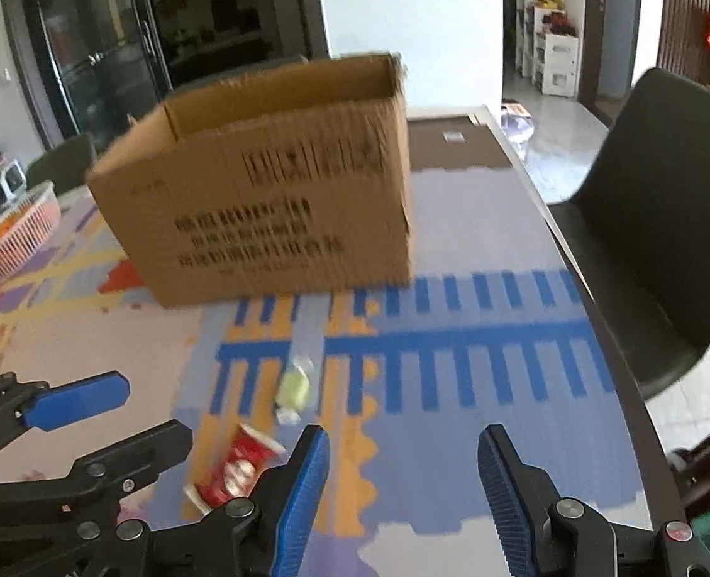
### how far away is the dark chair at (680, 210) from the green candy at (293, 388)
Just about 60.0cm.

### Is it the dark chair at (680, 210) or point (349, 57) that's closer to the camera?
That's point (349, 57).

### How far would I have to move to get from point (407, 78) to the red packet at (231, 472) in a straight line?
136.4cm

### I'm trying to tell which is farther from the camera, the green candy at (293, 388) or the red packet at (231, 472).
the green candy

